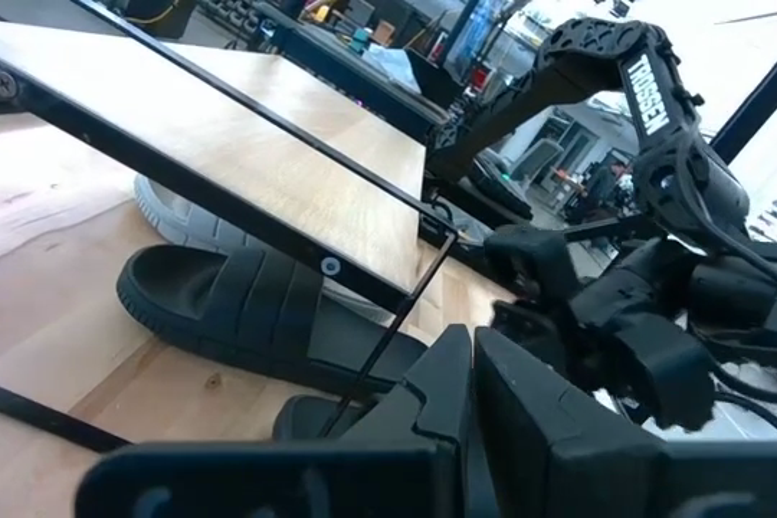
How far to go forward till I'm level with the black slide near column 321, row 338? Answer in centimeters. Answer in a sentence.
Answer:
For the fingertips to be even with the black slide near column 321, row 338, the arm must advance 15.8cm.
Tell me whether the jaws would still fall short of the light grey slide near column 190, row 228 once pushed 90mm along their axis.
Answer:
yep
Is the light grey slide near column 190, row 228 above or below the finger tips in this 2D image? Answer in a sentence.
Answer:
In the 2D image, the light grey slide near column 190, row 228 is above the finger tips.
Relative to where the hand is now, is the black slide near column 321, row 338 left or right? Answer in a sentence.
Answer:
From the hand's current position, the black slide near column 321, row 338 is to the left.
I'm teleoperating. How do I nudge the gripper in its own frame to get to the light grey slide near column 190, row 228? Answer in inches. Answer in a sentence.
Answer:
The TCP reaches the light grey slide near column 190, row 228 after a tool-frame translation of 6.9in to the left, 1.2in down and 8.2in forward.
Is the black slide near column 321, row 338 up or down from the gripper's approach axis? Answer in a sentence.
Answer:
In the gripper's frame, pointing straight at the black slide near column 321, row 338 requires the gripper to move down.
